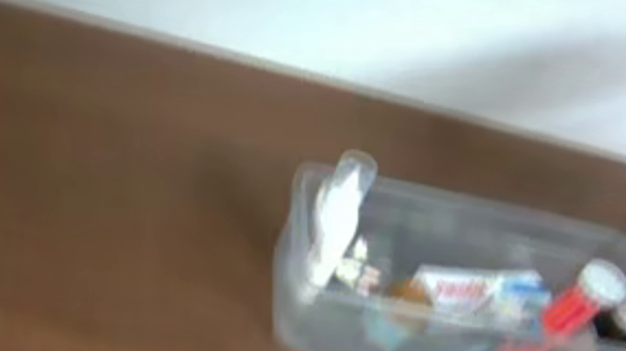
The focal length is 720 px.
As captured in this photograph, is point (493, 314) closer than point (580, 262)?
Yes

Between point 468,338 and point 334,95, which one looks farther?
point 334,95

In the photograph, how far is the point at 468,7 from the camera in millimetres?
843

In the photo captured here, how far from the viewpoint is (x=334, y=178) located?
0.581 meters

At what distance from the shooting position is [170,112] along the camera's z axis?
76.2 cm

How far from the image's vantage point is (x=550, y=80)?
3.004 feet

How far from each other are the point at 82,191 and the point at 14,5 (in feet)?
0.989

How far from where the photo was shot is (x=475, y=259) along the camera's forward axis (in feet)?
2.333

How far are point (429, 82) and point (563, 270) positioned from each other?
29.4 cm

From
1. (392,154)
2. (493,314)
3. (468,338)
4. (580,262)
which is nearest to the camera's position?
(468,338)

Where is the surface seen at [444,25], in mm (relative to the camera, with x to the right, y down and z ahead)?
(145, -172, 857)

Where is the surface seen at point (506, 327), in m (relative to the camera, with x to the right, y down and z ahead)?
(0.143, 0.116, 0.575)

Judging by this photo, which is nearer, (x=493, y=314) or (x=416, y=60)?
(x=493, y=314)

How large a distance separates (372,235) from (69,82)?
1.170ft

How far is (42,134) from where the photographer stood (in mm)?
674

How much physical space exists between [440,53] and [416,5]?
0.243ft

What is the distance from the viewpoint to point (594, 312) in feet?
1.942

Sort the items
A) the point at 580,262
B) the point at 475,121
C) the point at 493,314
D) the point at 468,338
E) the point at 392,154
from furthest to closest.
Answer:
the point at 475,121
the point at 392,154
the point at 580,262
the point at 493,314
the point at 468,338

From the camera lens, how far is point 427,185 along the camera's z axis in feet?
2.702

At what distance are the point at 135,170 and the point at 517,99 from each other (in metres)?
0.495

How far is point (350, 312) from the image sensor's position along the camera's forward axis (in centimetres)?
55.6

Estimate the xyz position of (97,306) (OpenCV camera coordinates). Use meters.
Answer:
(-0.177, 0.108, 0.566)

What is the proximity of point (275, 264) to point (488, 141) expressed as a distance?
1.256ft
